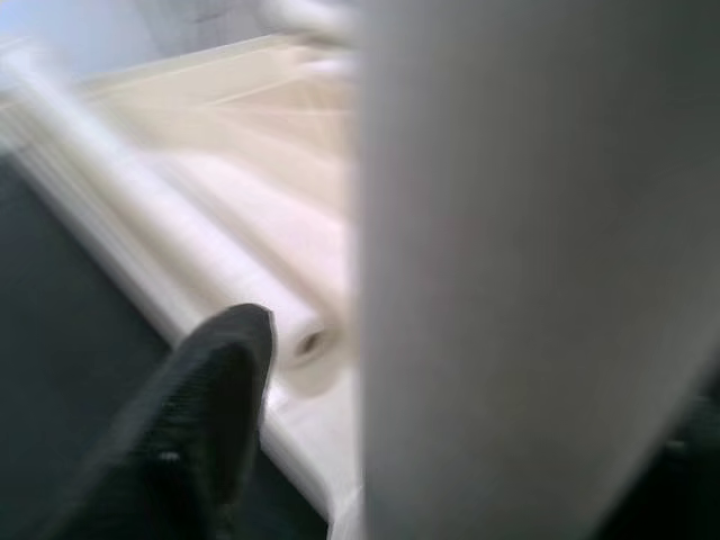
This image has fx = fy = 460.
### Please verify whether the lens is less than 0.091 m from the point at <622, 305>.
yes

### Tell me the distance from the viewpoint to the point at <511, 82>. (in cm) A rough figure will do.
5 cm

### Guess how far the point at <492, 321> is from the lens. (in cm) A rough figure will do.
6 cm

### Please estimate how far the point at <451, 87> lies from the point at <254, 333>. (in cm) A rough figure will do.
5 cm

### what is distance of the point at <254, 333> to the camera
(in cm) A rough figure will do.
8 cm

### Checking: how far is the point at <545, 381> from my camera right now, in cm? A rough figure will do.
6 cm

